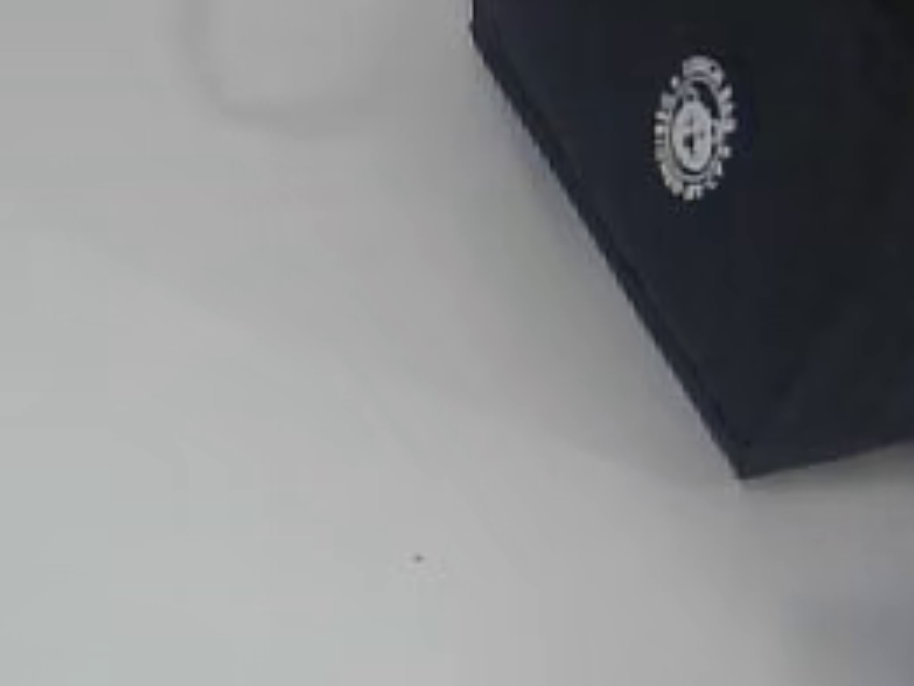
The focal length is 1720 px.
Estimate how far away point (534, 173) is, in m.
0.549
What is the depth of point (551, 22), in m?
0.518
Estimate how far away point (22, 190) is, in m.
0.554
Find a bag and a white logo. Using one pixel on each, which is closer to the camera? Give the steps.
Bag: pixel (880, 78), depth ~ 38.5 cm
White logo: pixel (695, 131), depth ~ 45.3 cm
Depths: 38.5 < 45.3
Closer: bag
